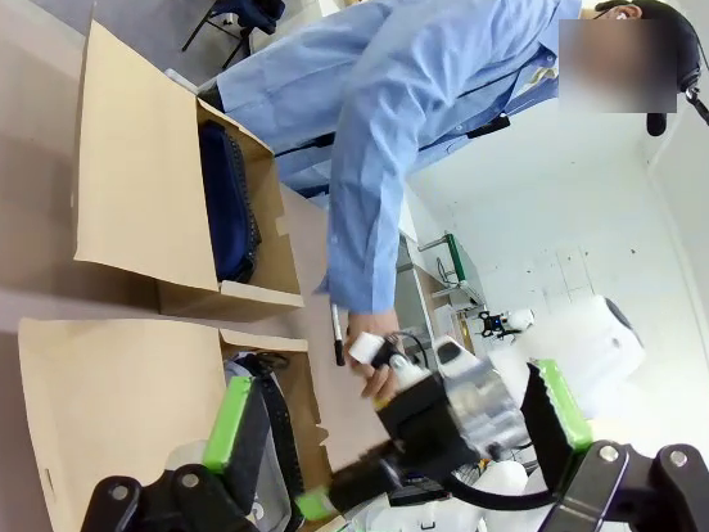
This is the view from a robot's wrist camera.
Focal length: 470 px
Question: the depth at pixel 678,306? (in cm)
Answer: approximately 279 centimetres

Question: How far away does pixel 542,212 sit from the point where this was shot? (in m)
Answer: approximately 3.39 metres

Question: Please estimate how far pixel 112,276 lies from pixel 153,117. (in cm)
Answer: approximately 16 centimetres

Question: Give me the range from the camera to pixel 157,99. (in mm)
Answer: approximately 428 millimetres

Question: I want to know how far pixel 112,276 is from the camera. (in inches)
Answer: approximately 17 inches

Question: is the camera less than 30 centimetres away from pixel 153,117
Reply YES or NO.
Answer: NO

